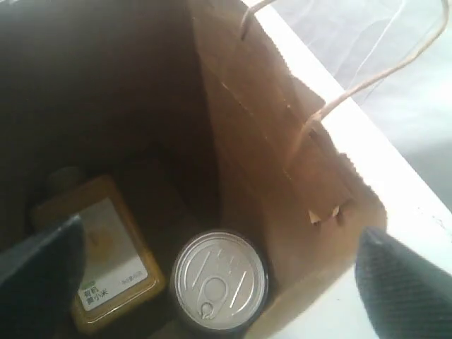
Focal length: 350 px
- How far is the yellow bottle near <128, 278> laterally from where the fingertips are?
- Close to 0.077 m to the left.
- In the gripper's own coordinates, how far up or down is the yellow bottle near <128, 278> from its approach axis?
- I'd say 0.122 m down.
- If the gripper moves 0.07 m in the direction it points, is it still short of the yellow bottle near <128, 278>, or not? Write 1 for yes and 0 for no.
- 1
